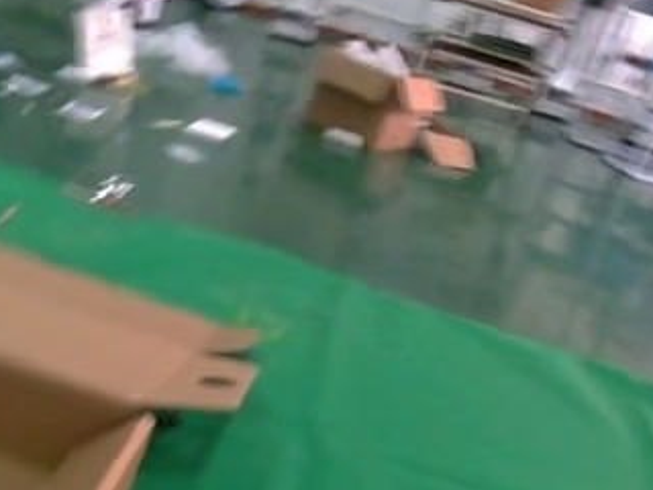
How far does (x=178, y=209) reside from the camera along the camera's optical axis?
296.1 centimetres

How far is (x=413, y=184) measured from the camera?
4.020 m

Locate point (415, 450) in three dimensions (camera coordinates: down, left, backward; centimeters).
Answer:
(13.8, -5.9, -53.4)

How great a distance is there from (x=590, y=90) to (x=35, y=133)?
148.25 inches

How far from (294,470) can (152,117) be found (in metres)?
3.463

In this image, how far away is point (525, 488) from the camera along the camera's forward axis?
530 mm

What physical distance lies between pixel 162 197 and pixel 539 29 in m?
3.407

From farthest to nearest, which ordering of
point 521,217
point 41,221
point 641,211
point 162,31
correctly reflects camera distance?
point 162,31 > point 641,211 > point 521,217 > point 41,221

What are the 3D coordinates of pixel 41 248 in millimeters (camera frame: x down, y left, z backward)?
(2, 232, -637)

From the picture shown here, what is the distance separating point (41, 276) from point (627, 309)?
10.535 ft

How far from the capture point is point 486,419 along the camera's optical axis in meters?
0.597

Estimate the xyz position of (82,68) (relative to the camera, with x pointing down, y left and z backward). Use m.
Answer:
(-0.880, 1.222, -4.004)

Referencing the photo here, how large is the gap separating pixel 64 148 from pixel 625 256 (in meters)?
2.653

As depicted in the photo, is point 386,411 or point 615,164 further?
point 615,164

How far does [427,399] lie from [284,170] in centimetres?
310.9

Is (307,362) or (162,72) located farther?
(162,72)

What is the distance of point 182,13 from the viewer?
576.8 cm

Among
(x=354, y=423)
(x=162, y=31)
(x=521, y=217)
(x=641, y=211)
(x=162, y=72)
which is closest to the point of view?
(x=354, y=423)

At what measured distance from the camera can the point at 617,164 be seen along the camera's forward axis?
214.31 inches

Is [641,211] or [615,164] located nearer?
[641,211]

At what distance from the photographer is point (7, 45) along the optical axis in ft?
13.236

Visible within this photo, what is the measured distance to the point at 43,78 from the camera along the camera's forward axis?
3.774 metres

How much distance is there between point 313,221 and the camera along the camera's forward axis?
10.687ft
